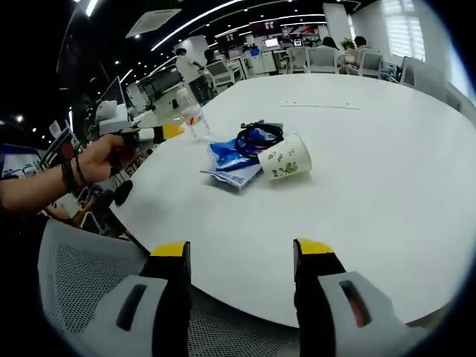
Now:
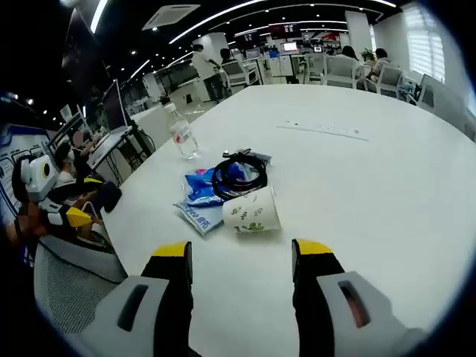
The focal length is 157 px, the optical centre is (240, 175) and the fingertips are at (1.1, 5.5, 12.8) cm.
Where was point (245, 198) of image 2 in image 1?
[276, 146]
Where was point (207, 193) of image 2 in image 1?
[233, 157]
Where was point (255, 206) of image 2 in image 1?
[288, 148]
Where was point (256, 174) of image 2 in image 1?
[274, 137]
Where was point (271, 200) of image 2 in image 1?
[300, 141]
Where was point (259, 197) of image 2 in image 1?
[290, 141]
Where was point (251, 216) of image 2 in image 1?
[286, 157]
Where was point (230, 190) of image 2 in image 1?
[256, 150]
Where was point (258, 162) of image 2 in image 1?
[274, 128]
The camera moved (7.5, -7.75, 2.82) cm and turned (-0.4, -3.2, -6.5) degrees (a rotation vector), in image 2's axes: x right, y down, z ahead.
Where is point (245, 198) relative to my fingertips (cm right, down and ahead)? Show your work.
In image 1: (276, 146)
Lens distortion: small
With the camera's turn undone = (276, 146) rotated by (0.4, 3.2, 6.5) degrees = (289, 149)
Disparity in y = 149 - 198 = -49 px
Pixels from centre = 149 - 175 = -26 px
Depth = (focal length * move down - pixels from centre * move ahead) / disparity = (157 * (-7.75) - (-26) * 2.82) / (-49) = (-1216.75 - (-73.32)) / (-49) = -1143.43 / (-49) = 23.3 cm
Right of the camera = (x - centre x) * depth / focal length = (245 - 240) * 23.3 / 157 = 0.7 cm
Down from the camera = (y - centre y) * depth / focal length = (198 - 175) * 23.3 / 157 = 3.4 cm
From the fingertips = (right, down, depth) - fingertips = (0.7, 3.4, 23.3) - (1.1, 5.5, 12.8) = (-0.4, -2.1, 10.5) cm
Between the fingers? no
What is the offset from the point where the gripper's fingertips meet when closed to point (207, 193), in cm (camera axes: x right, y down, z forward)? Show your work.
In image 1: (233, 157)
Lens distortion: small
With the camera's turn undone = (233, 157) rotated by (0.4, 3.2, 6.5) degrees = (244, 156)
Disparity in x = 244 - 207 = 37 px
Pixels from centre = 244 - 240 = 4 px
Depth = (focal length * move right - pixels from centre * move ahead) / disparity = (157 * 7.5 - 4 * 2.82) / 37 = (1177.5 - 11.28) / 37 = 1166.22 / 37 = 31.5 cm
Right of the camera ~ -6.9 cm
Down from the camera ~ 3.5 cm
From the fingertips = (right, down, depth) - fingertips = (-6.9, 3.5, 31.5) - (1.1, 5.5, 12.8) = (-8.0, -2.0, 18.7) cm
Between the fingers? no
